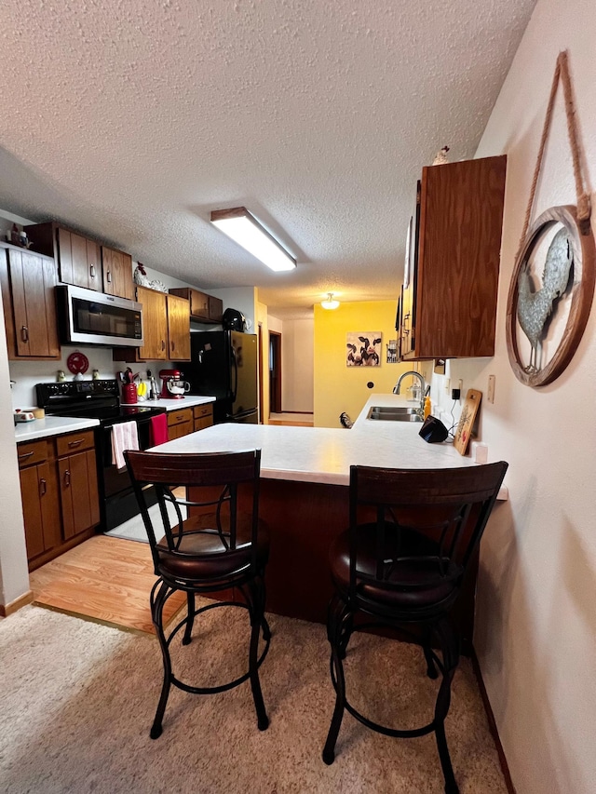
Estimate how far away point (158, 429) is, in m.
3.053
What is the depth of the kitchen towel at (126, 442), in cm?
262.3
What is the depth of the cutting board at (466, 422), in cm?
155.0
